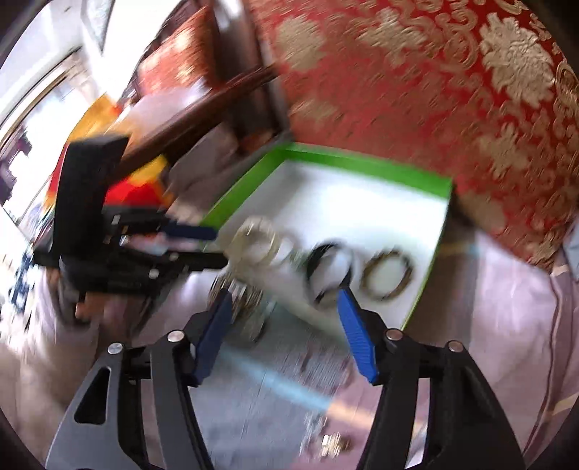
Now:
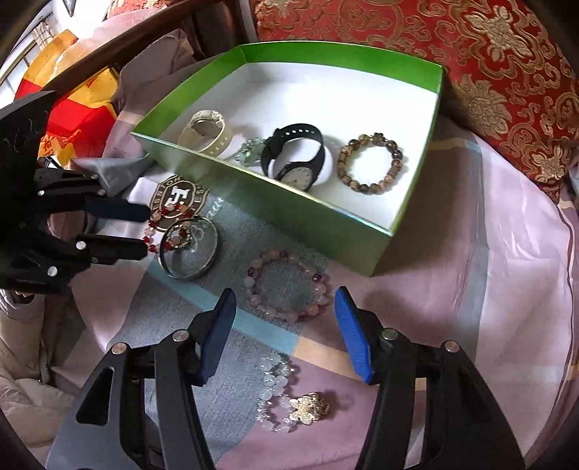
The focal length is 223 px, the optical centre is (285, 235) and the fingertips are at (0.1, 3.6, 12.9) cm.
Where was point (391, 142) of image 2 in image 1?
[406, 253]
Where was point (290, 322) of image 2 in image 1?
[325, 392]
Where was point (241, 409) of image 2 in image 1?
[288, 449]
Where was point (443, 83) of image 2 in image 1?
[451, 195]
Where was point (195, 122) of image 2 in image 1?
[248, 228]
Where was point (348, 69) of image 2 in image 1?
[373, 177]
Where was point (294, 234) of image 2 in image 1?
[330, 336]
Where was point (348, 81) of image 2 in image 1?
[374, 191]
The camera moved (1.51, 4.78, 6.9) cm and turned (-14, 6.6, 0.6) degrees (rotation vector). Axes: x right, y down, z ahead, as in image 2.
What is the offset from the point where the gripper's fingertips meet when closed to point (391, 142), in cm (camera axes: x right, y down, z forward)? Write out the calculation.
Match in image 1: (406, 253)
Lens distortion: too large to triangulate
Depth by eye ≈ 17.2 cm
Right of the camera ≈ 9.5 cm
Down from the camera ≈ -8.4 cm
Offset = (right, down, depth) − fingertips = (9.5, -8.4, 17.2) − (0.1, 3.6, 12.9) = (9.4, -12.0, 4.3) cm
Would closing now pinch that exact spot? no
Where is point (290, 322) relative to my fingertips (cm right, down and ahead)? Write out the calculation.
Match in image 1: (325, 392)
Lens distortion: too large to triangulate
Depth by eye ≈ 14.0 cm
Right of the camera ≈ 0.3 cm
Down from the camera ≈ 5.8 cm
Offset = (right, down, depth) − fingertips = (0.3, 5.8, 14.0) − (0.1, 3.6, 12.9) = (0.2, 2.2, 1.1) cm
Would closing now pinch that exact spot? no
